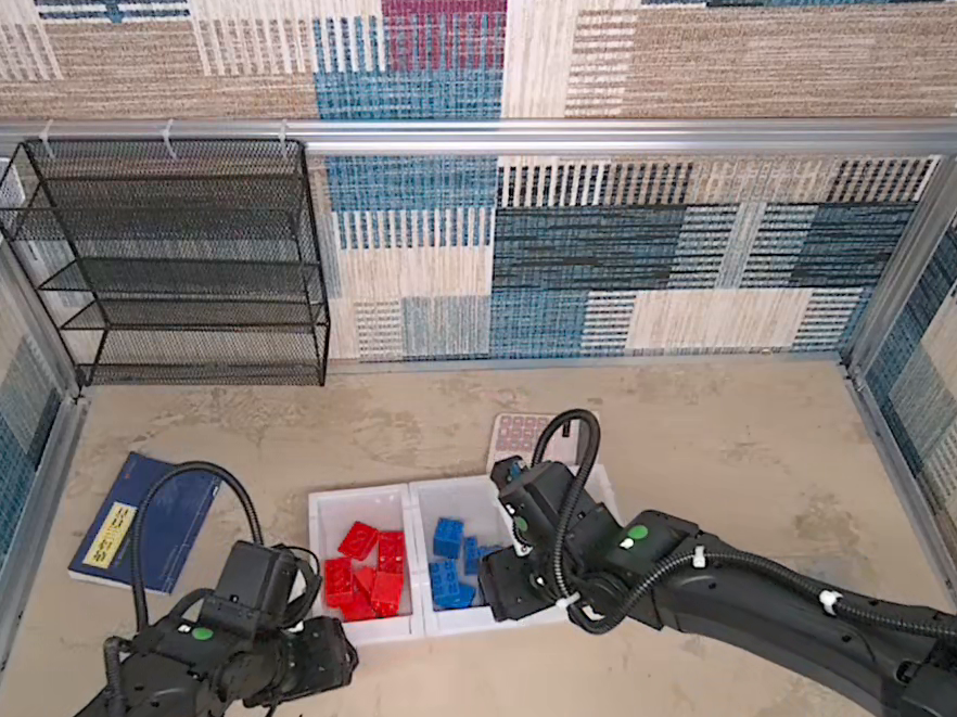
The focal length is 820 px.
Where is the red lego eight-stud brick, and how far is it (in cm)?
(384, 593), 95.2 cm
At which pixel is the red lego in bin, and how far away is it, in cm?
(356, 541), 100.9 cm
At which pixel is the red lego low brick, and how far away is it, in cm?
(392, 561), 99.6 cm
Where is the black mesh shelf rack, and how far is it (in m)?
(151, 259), 1.117 m
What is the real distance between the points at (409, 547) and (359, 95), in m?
0.519
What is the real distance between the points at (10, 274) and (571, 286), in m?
0.757
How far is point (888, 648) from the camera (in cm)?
48.3
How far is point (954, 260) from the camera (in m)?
1.040
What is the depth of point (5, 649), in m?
0.976
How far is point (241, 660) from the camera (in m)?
0.620
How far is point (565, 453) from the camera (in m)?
1.086
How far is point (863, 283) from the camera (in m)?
1.166
